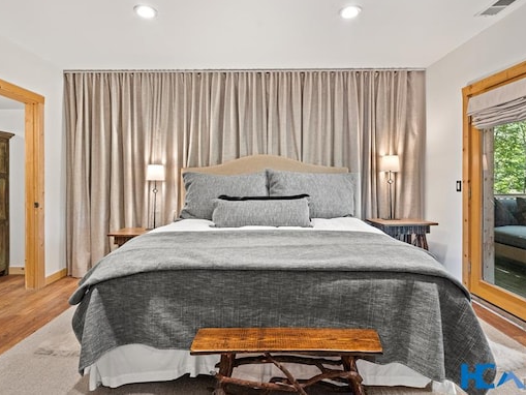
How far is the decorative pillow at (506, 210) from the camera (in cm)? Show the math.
Opposite edges: (504, 198), (504, 226)
Real size ≈ 24.0 cm
Apparent size = 226 - 198 = 28 px
Focal length ≈ 360 px
Depth = focal length · real size / apparent size = 360 · 24.0 / 28 = 308.6 cm
